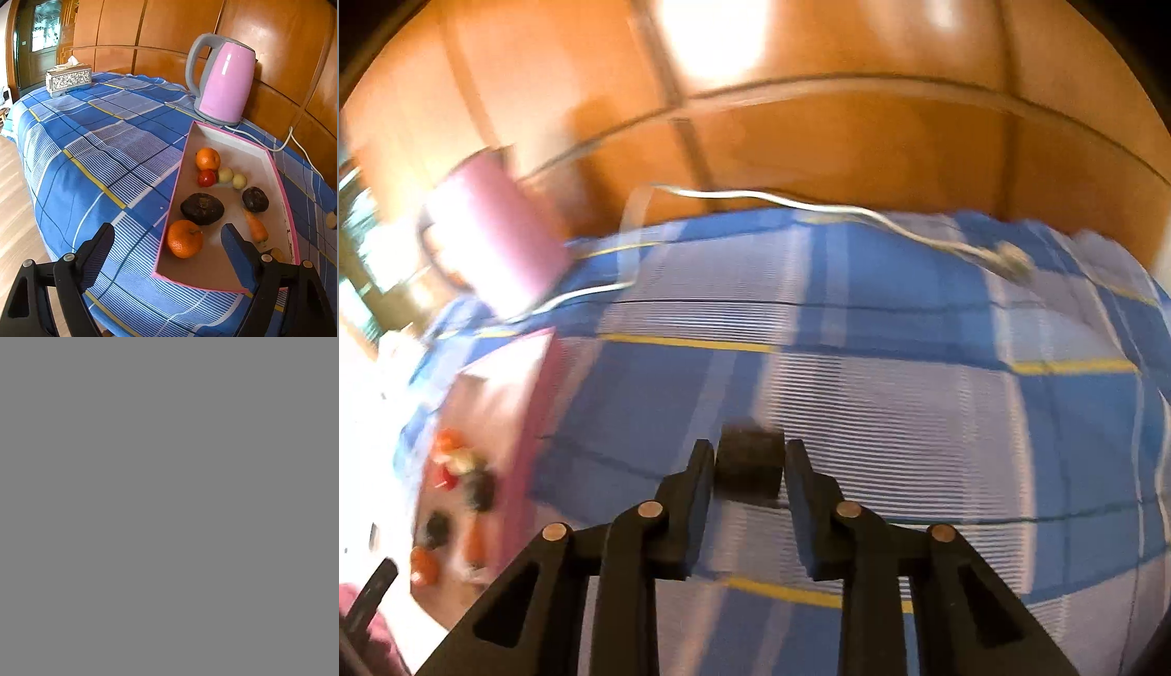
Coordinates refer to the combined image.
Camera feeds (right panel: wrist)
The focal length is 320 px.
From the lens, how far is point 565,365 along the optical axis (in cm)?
26.8

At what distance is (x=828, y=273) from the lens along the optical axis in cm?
26.1

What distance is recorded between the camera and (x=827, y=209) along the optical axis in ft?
0.984

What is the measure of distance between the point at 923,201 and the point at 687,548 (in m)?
0.405

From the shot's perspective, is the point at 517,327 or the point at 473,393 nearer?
the point at 473,393

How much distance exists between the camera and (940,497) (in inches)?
5.48

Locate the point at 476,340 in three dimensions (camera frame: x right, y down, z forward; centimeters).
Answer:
(-45.4, -3.7, 38.9)

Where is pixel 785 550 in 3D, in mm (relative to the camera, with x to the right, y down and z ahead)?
(19, 97, 144)

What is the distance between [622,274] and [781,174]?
0.224 m

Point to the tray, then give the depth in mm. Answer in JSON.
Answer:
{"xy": [521, 416], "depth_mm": 203}

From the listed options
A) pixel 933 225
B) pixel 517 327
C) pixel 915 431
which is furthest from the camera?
pixel 517 327

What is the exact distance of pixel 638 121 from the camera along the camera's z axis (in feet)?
1.009

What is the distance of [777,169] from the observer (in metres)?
0.330

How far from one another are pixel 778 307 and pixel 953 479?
178mm

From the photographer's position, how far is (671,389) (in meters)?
0.226

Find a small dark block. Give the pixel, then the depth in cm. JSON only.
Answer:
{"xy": [749, 463], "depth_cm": 11.1}

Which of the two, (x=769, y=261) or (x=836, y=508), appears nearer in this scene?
(x=836, y=508)

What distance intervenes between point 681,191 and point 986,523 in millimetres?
404

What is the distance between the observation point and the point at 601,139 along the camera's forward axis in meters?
0.331

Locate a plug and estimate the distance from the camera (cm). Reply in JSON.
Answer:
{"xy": [1008, 260], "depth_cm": 20.4}
